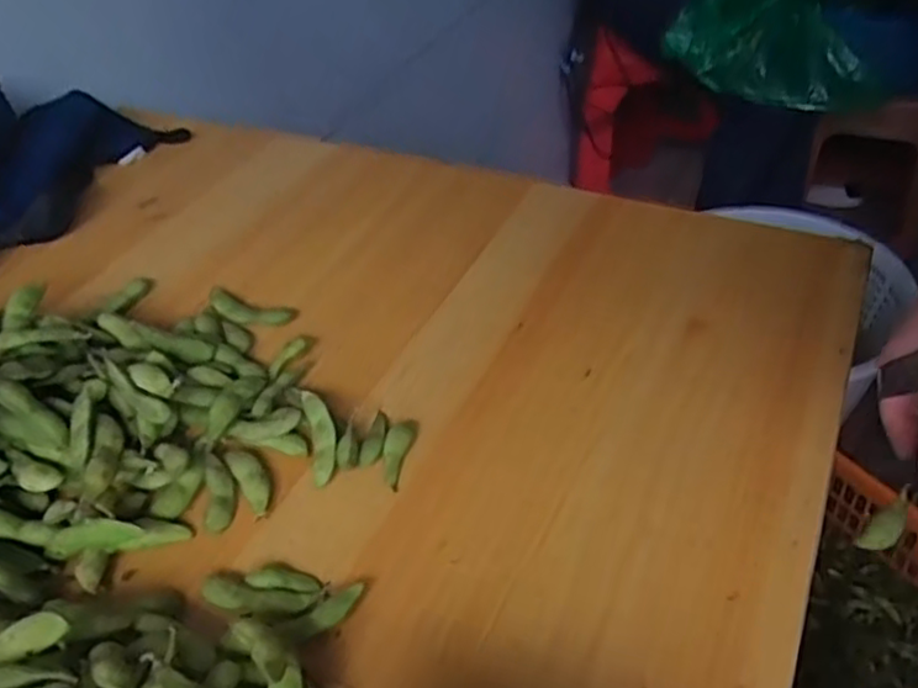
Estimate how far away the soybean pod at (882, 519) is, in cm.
36.2
